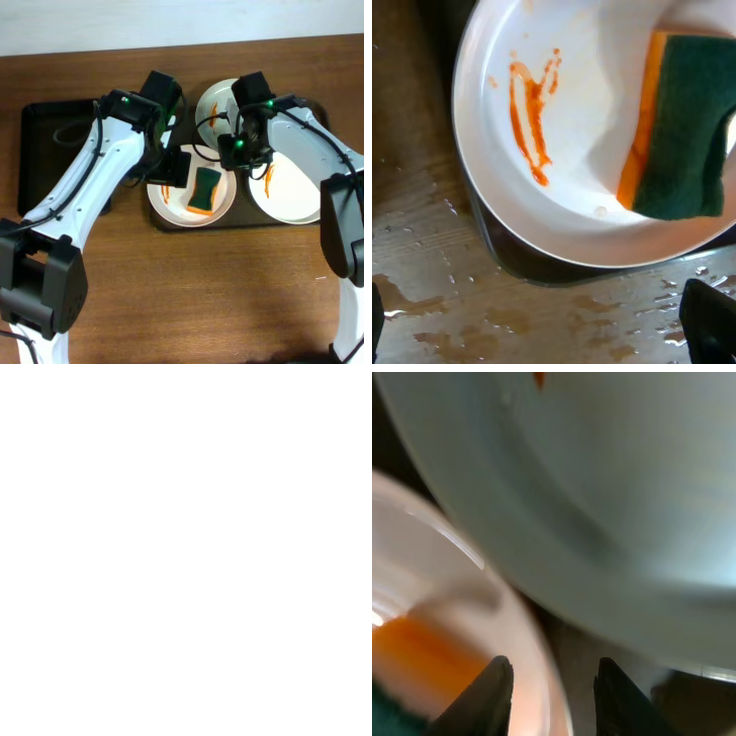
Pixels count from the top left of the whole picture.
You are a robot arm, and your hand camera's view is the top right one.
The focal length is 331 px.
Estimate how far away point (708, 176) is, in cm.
17.9
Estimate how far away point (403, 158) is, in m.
0.191
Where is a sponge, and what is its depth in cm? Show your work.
Pixel: (695, 126)
Edge pixels: (676, 219), (717, 36)
Apparent size = √((717 - 676)² + (219 - 36)²) = 188 px
Physical size ≈ 9.4 cm
Distance = focal length × physical size / apparent size = 331 × 9.4 / 188 = 16.6 cm
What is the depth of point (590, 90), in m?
0.184
